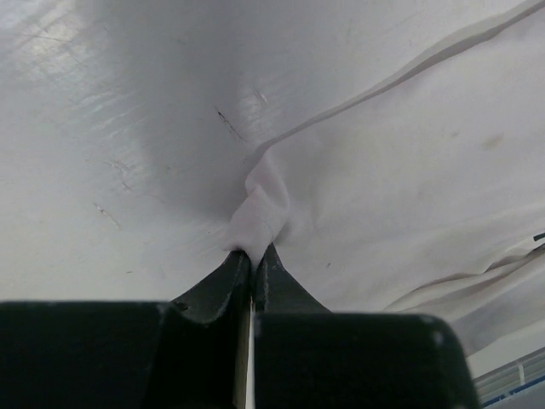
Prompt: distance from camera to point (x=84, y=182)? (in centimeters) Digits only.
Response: 12.9

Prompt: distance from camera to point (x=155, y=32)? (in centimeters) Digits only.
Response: 10.6

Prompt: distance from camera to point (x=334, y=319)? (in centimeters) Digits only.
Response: 3.3

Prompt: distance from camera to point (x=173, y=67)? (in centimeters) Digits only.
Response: 11.3

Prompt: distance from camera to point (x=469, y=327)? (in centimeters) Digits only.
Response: 25.9

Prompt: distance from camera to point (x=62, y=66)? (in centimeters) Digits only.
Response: 10.5

